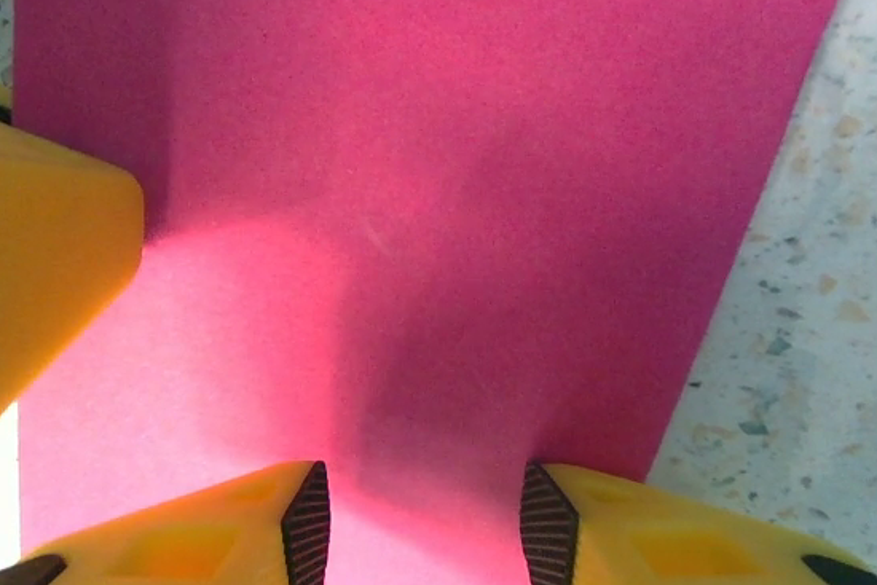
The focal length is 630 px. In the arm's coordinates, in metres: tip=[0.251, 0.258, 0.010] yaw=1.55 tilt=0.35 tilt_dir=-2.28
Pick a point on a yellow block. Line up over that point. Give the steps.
Yellow block: at (24, 228)
Going straight down, the gripper lands at: (433, 479)
Gap right in the picture ≈ -0.034 m
Gap up in the picture ≈ 0.044 m
Picture right, in the arm's axes = (cos(yaw), sin(yaw)) = (cos(1.55), sin(1.55)) = (0.021, 1.000)
Picture up, in the arm's axes = (-sin(yaw), cos(yaw)) = (-1.000, 0.021)
Move = gap right × picture right + gap up × picture up = -0.034 × (0.021, 1.000) + 0.044 × (-1.000, 0.021) = (-0.045, -0.033) m
Target = tip + move = (0.251, 0.258) + (-0.045, -0.033) = (0.206, 0.225) m
Distance to move = √((-0.045)² + (-0.033)²) = 0.056 m
Lined up to begin with (within 0.02 m)? 0.056 ≥ 0.02, so no
